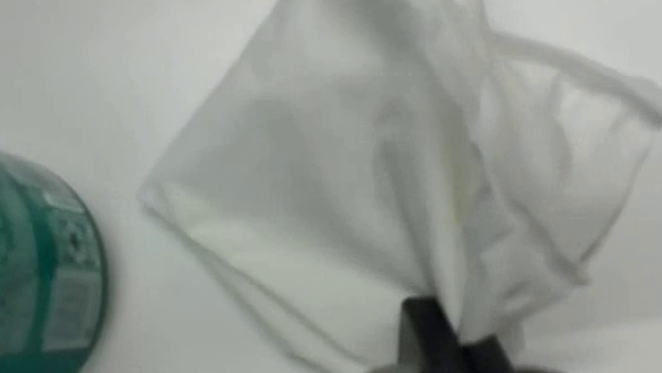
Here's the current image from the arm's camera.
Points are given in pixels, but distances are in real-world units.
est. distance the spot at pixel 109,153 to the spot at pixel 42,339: 6 centimetres.
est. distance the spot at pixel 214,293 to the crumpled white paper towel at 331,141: 5 centimetres.
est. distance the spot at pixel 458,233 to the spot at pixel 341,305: 3 centimetres.
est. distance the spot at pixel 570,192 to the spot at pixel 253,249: 7 centimetres.
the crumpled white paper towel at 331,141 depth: 17 centimetres.
